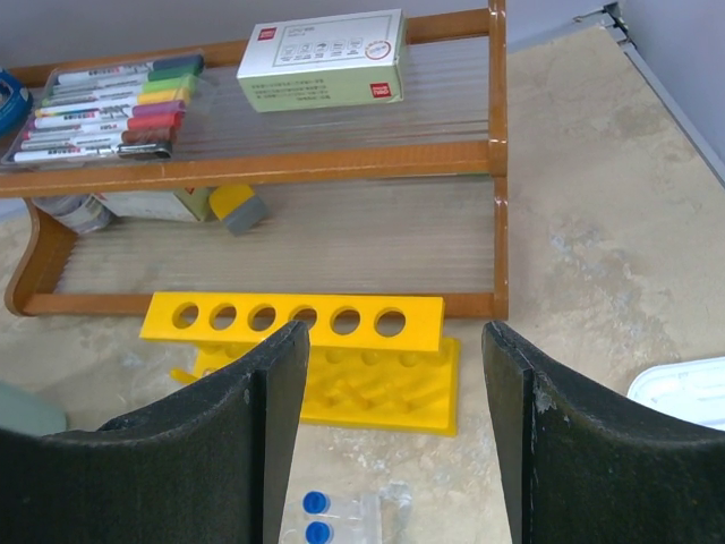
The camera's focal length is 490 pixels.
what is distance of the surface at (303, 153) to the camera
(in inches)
13.0 inches
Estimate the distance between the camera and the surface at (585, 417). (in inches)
2.8 inches
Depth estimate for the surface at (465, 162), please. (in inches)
11.6 inches
